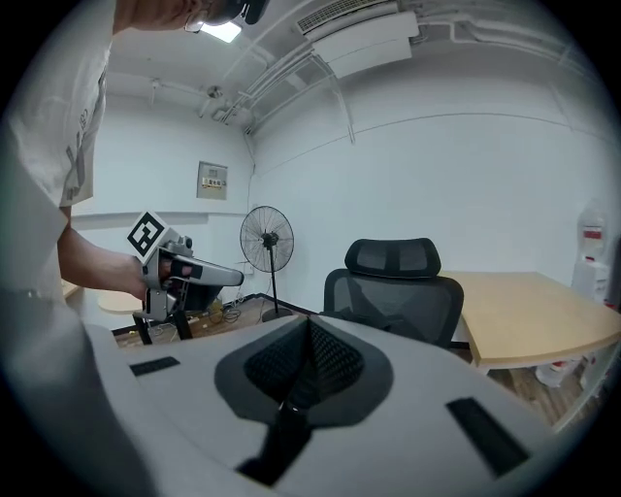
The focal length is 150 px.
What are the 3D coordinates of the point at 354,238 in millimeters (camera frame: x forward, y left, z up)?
(1442, -430, 65)

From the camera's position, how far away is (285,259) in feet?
5.360

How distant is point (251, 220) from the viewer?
1.718 metres

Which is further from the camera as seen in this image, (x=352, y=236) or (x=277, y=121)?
(x=277, y=121)

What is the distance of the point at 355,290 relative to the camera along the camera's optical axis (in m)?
0.575

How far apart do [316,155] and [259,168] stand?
1.169 meters

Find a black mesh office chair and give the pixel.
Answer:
(393, 296)

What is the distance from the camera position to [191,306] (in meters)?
0.200

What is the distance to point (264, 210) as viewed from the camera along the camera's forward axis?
164.1 cm

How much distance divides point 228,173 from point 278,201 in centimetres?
102.1

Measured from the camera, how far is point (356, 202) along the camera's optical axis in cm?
140.2

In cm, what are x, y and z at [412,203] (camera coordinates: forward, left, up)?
(110.2, -87.5, 35.9)

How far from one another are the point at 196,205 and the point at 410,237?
256.0cm

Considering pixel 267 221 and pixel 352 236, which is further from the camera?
pixel 267 221

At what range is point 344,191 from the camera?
146.1 centimetres

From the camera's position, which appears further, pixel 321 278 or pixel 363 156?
pixel 321 278

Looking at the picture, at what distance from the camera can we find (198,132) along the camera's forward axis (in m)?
1.546

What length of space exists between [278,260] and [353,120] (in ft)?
6.009
